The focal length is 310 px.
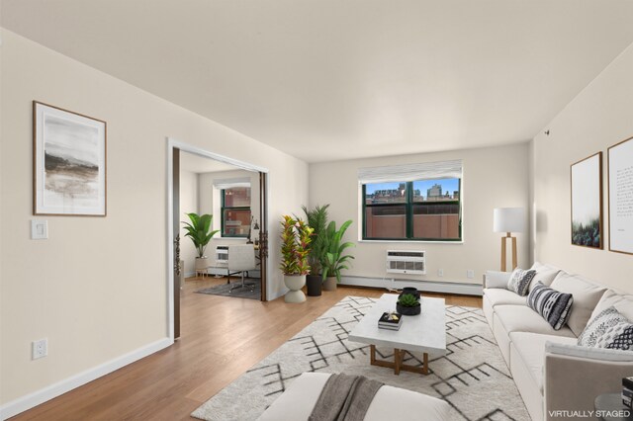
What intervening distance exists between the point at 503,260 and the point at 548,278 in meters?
1.51

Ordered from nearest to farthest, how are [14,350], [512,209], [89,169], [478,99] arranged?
[14,350]
[89,169]
[478,99]
[512,209]

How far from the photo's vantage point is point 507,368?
2.63m

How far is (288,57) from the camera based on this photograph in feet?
7.79

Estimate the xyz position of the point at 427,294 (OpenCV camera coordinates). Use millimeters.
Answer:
(1942, 1476, 5438)

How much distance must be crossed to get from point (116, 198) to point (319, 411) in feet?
7.94

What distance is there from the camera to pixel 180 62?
2445 millimetres

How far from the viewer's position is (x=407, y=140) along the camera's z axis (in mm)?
4777

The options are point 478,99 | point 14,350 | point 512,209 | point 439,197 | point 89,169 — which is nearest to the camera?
point 14,350

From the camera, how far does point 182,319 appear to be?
13.5 ft

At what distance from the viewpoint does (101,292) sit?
260 cm

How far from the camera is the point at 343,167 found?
630cm

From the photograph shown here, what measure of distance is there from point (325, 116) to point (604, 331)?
303cm

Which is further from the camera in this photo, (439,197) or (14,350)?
(439,197)

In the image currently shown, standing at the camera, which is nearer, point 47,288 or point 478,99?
point 47,288

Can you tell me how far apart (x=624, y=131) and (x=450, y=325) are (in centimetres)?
253

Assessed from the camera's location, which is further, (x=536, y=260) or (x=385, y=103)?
(x=536, y=260)

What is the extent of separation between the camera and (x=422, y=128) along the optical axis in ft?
13.8

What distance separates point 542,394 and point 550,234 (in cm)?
291

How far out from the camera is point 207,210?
25.2 ft

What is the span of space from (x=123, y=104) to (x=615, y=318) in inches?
155

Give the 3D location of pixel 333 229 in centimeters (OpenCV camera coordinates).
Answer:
(33, 37, 601)

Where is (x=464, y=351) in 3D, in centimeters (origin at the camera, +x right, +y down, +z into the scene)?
(143, 136, 301)
